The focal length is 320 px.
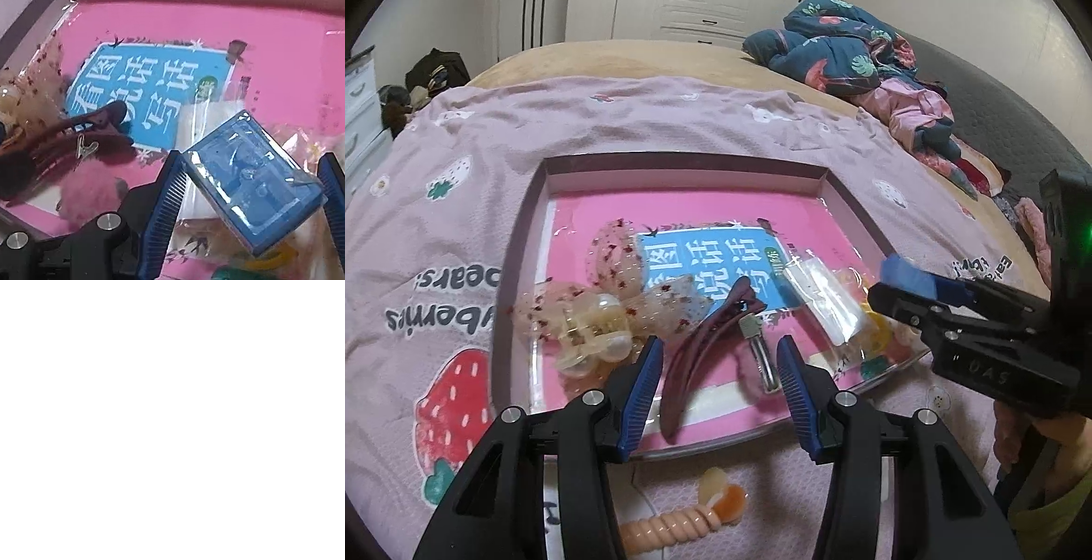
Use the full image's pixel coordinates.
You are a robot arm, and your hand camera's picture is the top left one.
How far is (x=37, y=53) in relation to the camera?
293 mm

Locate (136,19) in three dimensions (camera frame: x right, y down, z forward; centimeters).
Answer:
(-3.5, -10.5, 27.3)

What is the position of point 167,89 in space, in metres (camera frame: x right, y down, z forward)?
(-0.004, -0.034, 0.219)

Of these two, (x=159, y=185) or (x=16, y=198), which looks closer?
(x=159, y=185)

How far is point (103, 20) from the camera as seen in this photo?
287 mm

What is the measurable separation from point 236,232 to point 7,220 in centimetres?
13.6

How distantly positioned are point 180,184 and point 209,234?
63 millimetres

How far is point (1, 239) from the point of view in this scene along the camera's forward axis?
0.20 metres

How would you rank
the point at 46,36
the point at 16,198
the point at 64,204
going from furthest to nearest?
the point at 46,36, the point at 16,198, the point at 64,204

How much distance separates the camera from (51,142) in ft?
0.65

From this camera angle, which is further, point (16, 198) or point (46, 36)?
point (46, 36)

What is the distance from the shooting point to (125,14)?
28.2 centimetres

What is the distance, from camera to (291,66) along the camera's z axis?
20.4 cm

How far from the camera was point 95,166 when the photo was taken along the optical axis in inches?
6.87

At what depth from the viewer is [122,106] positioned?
0.656 ft

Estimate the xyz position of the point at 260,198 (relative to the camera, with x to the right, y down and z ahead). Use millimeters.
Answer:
(26, 19, 96)

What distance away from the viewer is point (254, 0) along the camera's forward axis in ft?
0.79

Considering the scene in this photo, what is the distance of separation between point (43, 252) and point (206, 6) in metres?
0.24

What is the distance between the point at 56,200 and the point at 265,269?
136 mm

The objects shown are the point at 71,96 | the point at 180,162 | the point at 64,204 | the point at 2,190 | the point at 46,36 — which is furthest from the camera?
the point at 46,36

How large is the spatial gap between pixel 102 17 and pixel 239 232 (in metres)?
0.26

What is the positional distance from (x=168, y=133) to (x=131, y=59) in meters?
0.08

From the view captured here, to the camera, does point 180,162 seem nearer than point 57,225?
Yes
